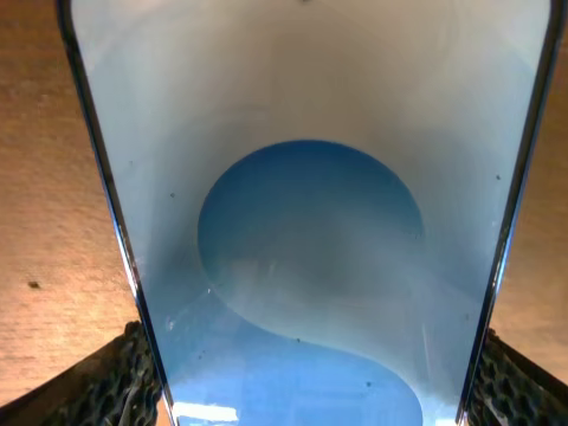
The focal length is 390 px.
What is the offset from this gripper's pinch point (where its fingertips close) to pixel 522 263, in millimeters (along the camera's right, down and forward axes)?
(88, -14, 51)

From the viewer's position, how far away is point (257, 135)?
66 millimetres

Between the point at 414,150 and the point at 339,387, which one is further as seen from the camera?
the point at 339,387

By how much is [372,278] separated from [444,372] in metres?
0.031

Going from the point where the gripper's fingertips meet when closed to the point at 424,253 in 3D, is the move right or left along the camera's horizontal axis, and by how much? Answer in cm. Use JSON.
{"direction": "right", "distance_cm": 1.8}

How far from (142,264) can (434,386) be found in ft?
0.231

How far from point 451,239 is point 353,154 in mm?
25

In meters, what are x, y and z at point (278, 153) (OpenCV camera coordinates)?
(-0.001, -0.010, 0.067)

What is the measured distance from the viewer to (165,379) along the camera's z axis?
0.094m

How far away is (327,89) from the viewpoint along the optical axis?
0.062 metres

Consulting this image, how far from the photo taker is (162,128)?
0.223 feet

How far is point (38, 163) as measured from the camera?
0.484 feet

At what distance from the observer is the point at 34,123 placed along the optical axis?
141 mm

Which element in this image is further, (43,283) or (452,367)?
(43,283)

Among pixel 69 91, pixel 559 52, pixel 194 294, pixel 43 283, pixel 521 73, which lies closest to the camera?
pixel 521 73

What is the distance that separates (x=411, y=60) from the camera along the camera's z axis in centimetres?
5.8

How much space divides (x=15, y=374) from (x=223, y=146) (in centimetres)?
19.1

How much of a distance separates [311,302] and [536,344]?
14.2 centimetres

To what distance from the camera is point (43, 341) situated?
183 mm

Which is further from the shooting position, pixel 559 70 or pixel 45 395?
pixel 559 70

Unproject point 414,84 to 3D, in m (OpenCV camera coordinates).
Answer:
(0.021, -0.021, 0.060)

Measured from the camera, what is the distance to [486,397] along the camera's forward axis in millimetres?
81

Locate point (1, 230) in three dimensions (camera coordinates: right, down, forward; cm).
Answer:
(-10.9, 0.7, 16.0)

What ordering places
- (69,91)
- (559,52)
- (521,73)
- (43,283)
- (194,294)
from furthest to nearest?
(43,283)
(69,91)
(559,52)
(194,294)
(521,73)

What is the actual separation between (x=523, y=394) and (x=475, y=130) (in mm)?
50

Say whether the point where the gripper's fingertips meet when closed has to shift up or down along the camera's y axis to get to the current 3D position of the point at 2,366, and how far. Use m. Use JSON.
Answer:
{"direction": "down", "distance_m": 0.037}

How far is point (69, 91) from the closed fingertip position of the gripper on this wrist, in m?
0.117
